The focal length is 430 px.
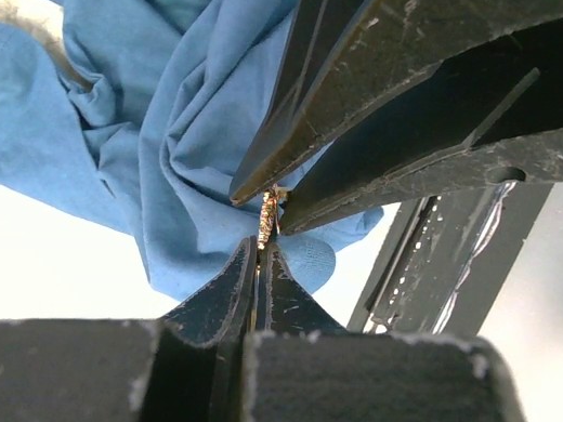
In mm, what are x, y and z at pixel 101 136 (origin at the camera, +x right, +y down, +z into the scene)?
(-119, -49, 277)

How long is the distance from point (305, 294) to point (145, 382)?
0.211 feet

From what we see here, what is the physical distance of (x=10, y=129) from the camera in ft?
0.91

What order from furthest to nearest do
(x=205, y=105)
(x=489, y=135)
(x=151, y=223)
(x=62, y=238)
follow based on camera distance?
1. (x=62, y=238)
2. (x=151, y=223)
3. (x=205, y=105)
4. (x=489, y=135)

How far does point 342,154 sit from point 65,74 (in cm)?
22.9

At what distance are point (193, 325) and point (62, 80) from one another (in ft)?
0.84

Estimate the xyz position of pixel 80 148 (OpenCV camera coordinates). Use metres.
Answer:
(-0.129, -0.040, 0.270)

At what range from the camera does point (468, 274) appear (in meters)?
0.43

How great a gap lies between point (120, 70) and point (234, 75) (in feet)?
0.39

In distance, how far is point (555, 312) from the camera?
0.48 meters

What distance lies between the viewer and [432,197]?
39.5 cm

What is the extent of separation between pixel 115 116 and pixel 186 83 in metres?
0.09

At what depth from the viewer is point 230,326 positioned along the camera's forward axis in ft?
0.25

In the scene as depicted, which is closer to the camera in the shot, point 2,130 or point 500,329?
point 2,130

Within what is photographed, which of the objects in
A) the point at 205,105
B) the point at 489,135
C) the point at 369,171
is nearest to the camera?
the point at 489,135

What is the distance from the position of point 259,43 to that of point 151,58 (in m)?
0.11

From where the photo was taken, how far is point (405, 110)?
116 mm

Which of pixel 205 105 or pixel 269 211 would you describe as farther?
pixel 205 105

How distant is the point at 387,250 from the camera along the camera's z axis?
40.2cm

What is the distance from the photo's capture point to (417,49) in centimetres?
7.4

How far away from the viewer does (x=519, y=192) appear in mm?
403

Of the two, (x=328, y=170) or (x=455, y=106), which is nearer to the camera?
(x=455, y=106)

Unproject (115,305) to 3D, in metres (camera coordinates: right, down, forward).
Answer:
(-0.140, 0.080, 0.358)
